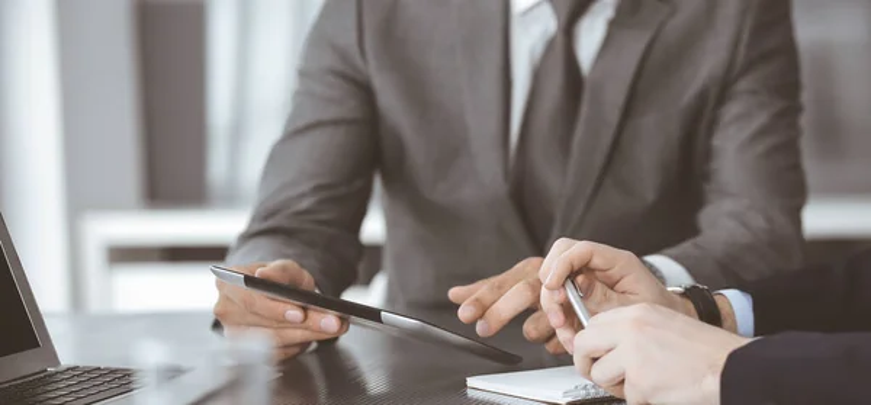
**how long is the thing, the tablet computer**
It's about 0.23 m long.

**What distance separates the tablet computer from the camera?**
The tablet computer sits about 1.30 m away.

